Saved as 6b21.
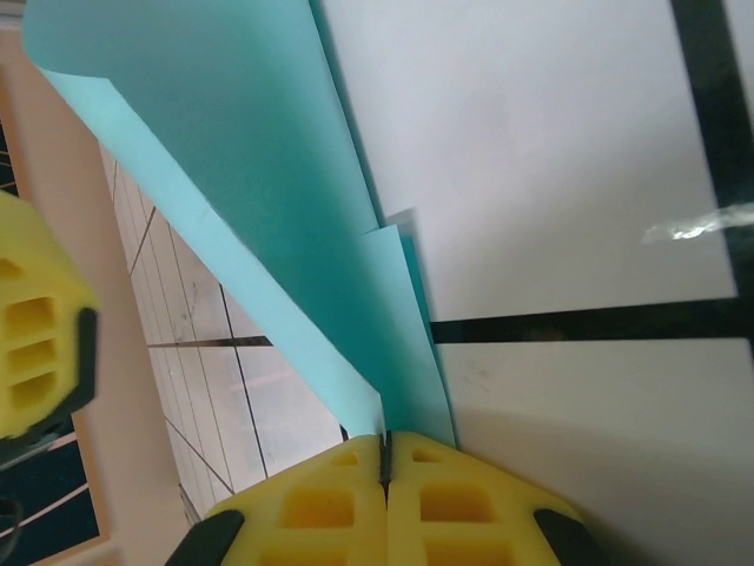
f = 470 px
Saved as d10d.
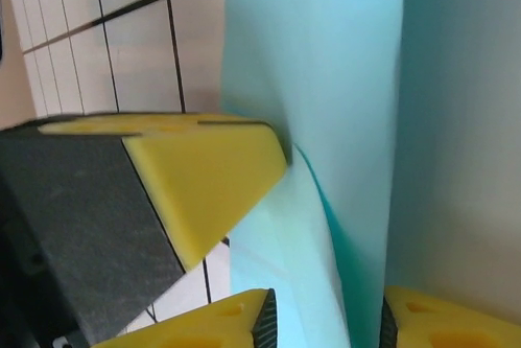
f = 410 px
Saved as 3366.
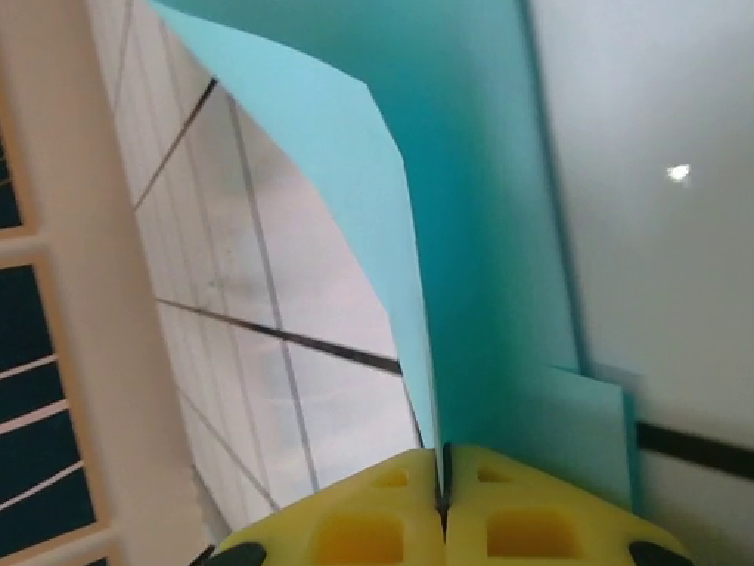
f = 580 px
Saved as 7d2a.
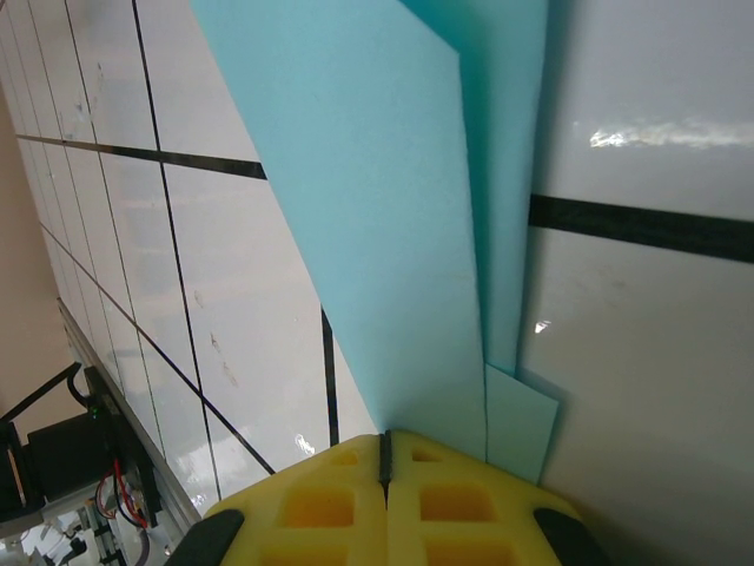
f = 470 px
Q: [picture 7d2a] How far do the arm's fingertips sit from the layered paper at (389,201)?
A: 5.2 cm
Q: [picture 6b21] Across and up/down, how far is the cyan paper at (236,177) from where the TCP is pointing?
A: left 3.0 cm, up 5.1 cm
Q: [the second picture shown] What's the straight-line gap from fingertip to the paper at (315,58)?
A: 6.0 cm
